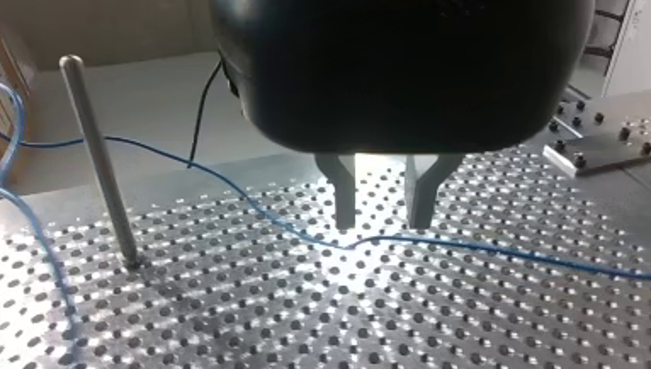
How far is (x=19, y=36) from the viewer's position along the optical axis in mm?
2246

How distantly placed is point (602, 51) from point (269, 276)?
91.18 inches

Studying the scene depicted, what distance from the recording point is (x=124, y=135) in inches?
76.52

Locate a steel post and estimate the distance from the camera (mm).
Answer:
(99, 162), 336 mm

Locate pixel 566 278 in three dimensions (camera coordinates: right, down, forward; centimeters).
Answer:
(17.8, 6.9, 37.4)

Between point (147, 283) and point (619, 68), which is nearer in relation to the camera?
point (147, 283)

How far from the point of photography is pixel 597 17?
222.1 cm

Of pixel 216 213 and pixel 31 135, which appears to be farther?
pixel 31 135

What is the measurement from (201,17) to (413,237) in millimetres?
2323

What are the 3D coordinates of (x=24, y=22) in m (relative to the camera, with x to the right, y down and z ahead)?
(-1.255, -0.674, 2.223)

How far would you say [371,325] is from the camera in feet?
1.109

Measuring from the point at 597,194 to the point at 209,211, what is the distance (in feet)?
1.108

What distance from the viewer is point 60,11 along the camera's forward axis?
224.8 cm

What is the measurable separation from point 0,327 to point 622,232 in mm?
461

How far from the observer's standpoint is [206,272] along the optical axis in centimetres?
38.2

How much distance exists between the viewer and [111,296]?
36.2 centimetres

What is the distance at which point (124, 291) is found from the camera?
0.366 metres

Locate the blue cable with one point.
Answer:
(486, 249)

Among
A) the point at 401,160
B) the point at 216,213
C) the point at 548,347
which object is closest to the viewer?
the point at 548,347
